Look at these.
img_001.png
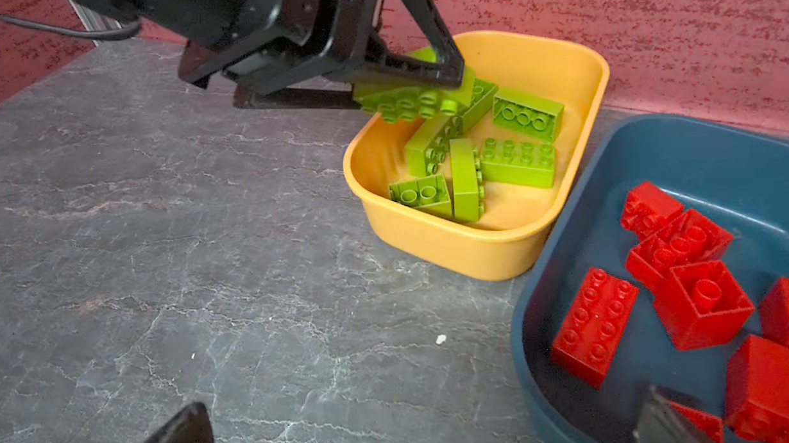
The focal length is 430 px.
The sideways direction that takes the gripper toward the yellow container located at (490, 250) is right.
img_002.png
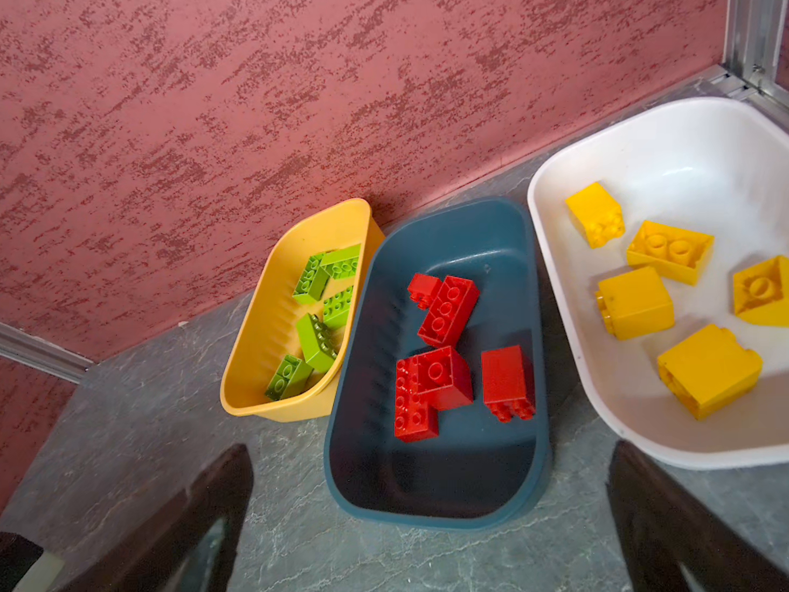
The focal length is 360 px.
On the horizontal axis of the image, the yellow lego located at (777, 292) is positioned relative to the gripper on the right.
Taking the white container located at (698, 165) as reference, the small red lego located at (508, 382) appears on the left side in the photo.
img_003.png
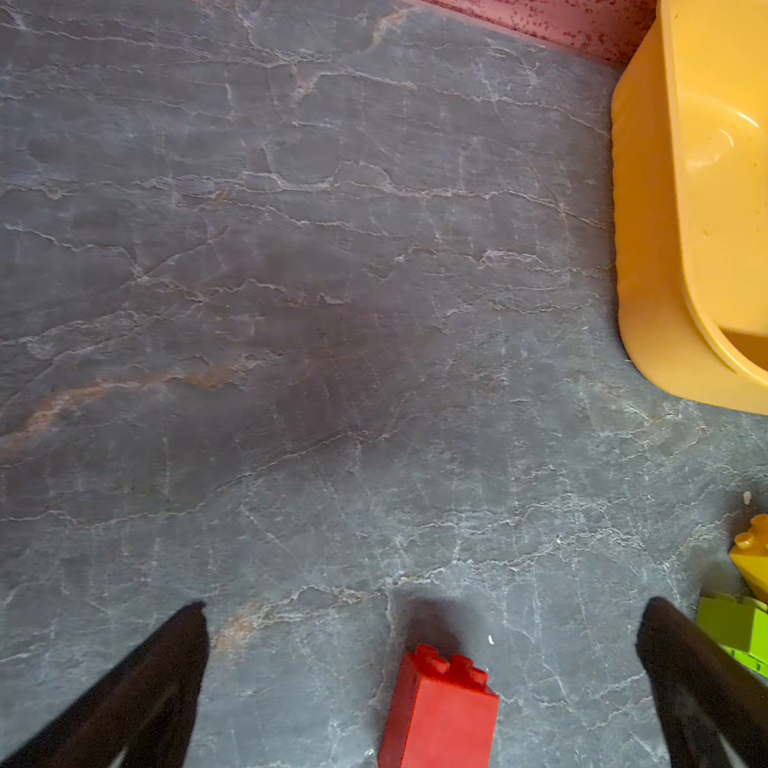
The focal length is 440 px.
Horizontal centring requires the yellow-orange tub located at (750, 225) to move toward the left.
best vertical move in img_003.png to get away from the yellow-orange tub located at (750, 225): down
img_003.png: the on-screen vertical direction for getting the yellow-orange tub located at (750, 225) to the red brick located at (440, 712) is down
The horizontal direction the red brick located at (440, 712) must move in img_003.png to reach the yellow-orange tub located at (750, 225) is right.
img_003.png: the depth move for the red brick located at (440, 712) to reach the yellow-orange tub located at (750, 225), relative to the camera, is farther
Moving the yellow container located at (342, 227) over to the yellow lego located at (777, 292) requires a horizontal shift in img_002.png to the right.
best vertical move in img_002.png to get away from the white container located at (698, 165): down
